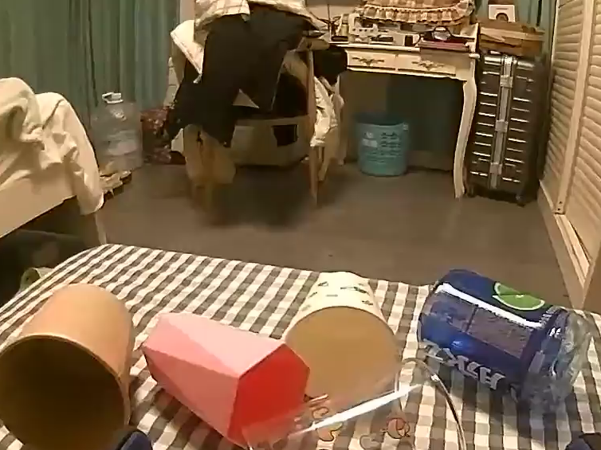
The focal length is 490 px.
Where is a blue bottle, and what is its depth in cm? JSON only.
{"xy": [526, 346], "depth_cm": 29.2}
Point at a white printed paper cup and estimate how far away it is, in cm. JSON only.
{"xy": [340, 332], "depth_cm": 29.6}
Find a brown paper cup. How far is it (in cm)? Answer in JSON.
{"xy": [61, 379], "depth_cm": 28.2}
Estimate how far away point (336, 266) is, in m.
1.658
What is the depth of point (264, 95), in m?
1.553
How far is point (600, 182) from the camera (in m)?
1.414
